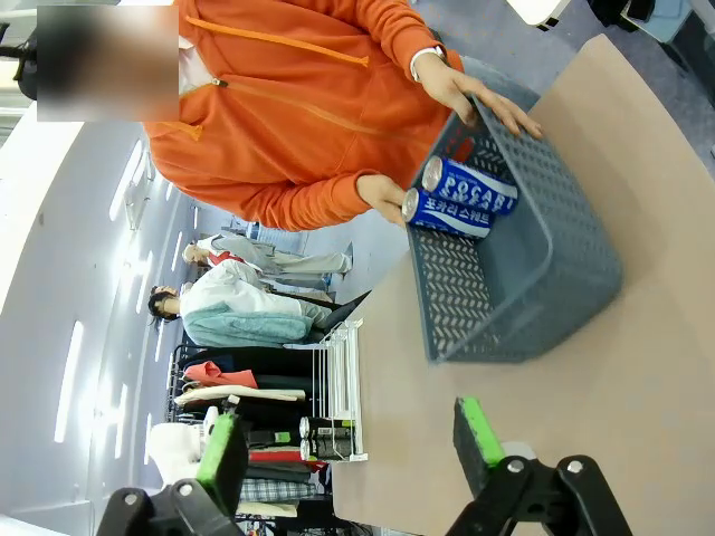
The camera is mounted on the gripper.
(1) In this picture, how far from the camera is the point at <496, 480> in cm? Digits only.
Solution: 8.6
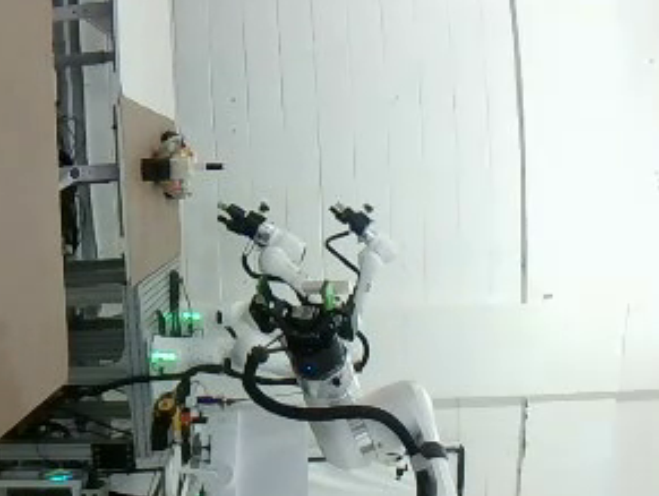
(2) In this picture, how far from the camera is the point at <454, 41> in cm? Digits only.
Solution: 450.2
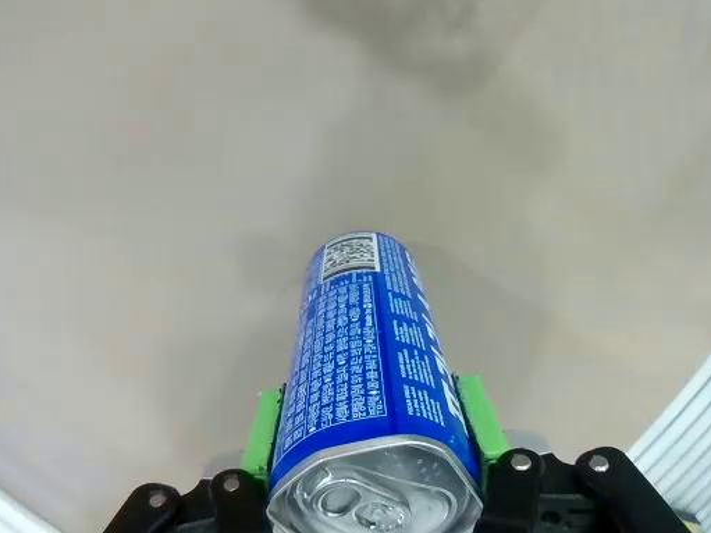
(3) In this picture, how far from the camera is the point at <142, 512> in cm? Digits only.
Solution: 8.9
